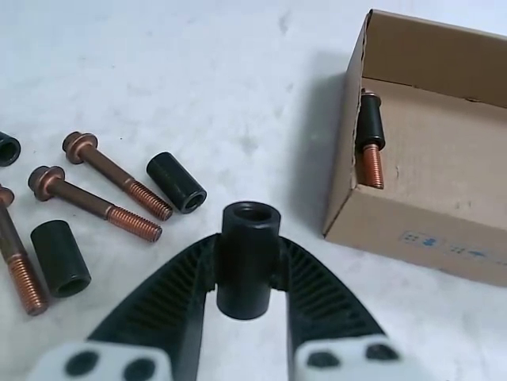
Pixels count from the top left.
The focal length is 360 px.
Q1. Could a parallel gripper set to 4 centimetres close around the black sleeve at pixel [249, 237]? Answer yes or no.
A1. Yes.

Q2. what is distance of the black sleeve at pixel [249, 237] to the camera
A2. 11.1 centimetres.

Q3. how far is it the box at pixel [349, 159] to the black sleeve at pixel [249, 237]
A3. 7.0 centimetres.

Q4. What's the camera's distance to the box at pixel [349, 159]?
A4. 15.8 centimetres.

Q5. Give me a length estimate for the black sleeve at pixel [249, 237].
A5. 4.0 centimetres.

